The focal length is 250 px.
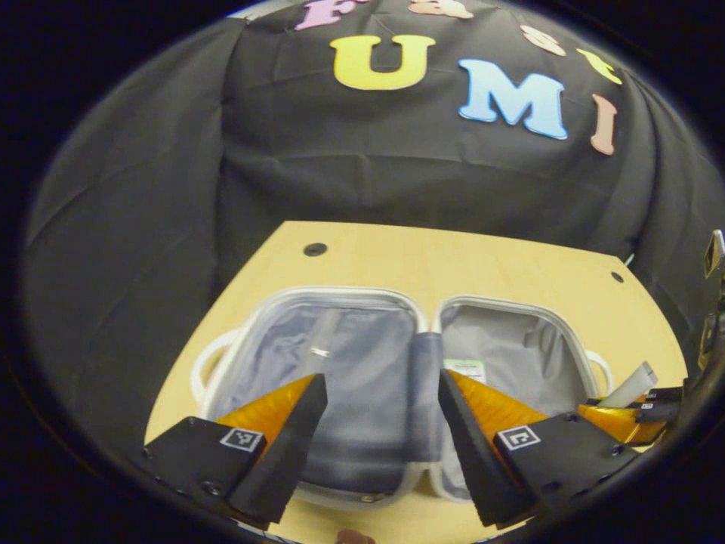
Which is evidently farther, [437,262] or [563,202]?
[563,202]

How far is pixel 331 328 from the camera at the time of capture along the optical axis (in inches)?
12.34

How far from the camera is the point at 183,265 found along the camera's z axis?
767mm

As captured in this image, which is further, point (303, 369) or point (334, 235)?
point (334, 235)

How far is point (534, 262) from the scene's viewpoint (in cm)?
54.3

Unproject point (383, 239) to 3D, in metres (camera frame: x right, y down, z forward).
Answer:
(0.054, -0.099, 0.629)

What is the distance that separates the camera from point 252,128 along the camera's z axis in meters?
0.761

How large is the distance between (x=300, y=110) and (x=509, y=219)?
91.2 centimetres

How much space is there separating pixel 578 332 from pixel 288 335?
543 mm

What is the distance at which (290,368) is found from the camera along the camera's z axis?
261mm

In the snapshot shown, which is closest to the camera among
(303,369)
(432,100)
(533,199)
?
(303,369)

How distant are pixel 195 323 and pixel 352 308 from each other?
2.889 ft

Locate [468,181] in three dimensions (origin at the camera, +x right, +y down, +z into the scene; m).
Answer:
(0.358, -0.357, 0.721)

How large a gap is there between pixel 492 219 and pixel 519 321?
592 mm

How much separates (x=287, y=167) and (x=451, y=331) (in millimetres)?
878

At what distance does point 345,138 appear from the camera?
0.744m

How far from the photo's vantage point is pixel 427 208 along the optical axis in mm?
810

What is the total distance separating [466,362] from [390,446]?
18.4cm

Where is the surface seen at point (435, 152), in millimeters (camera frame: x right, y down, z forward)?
(237, -463, 699)

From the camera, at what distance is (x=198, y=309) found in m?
0.859

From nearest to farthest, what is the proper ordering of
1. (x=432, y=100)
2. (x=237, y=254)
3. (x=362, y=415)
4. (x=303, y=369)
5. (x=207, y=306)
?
(x=362, y=415), (x=303, y=369), (x=432, y=100), (x=207, y=306), (x=237, y=254)

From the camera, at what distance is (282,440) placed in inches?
2.74
